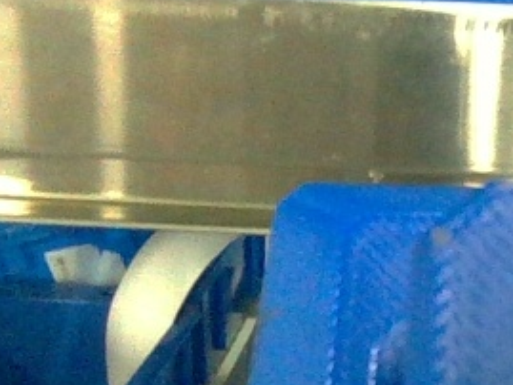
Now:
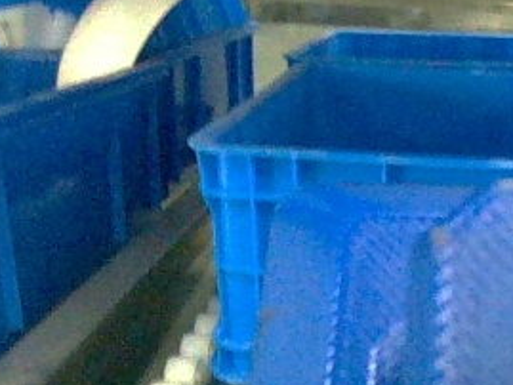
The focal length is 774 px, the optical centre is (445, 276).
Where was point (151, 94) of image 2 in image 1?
[186, 344]
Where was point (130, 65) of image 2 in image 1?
[170, 327]
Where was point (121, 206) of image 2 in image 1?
out of view
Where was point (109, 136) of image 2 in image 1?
out of view
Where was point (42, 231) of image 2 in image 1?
out of view
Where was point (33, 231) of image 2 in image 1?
out of view
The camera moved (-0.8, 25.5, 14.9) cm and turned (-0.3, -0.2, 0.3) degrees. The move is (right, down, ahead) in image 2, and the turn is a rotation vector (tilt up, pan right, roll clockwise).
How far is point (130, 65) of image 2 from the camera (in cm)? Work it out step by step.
Match in image 1: (170, 327)
Lens distortion: small
Corrected for the turn = (170, 327) rotated by (0.3, 0.2, -0.3) degrees = (173, 324)
Parallax in y = 324 − 65 = 259 px
Pixels from centre = 324 − 276 = 48 px
Depth = (focal length × move down − pixels from centre × move ahead) ÷ parallax = (774 × 25.5 − 48 × 14.9) ÷ 259 = (19737 − 715.2) ÷ 259 = 19021.8 ÷ 259 = 73.4 cm
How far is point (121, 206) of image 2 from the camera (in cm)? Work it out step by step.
Match in image 1: out of view, so can't triangulate
Depth by eye ≈ 71.6 cm
